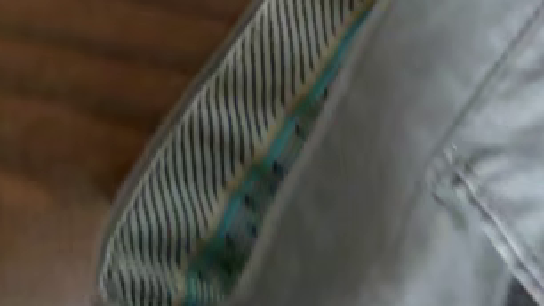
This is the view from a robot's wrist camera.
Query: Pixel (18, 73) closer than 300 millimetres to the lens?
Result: yes
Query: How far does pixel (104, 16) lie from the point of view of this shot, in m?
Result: 0.120 metres
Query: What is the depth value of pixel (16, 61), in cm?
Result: 11.5 centimetres
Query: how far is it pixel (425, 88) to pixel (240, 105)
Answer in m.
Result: 0.045 metres
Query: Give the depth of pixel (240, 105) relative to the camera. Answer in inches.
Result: 4.9 inches
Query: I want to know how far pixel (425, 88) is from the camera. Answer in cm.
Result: 13.8 centimetres
